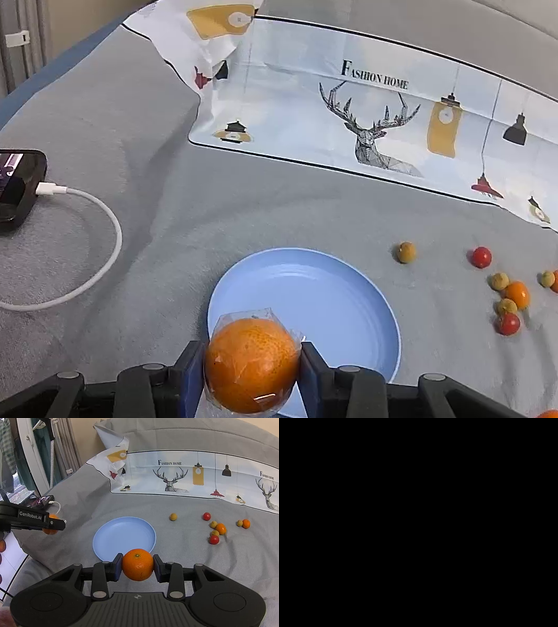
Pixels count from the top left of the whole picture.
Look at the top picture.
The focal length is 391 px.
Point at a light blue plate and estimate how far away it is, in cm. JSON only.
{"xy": [317, 295], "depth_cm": 42.1}
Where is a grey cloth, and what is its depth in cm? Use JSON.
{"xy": [139, 199], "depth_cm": 38.0}
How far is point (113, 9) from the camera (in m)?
0.737
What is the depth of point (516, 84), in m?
0.571
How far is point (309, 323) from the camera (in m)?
0.399
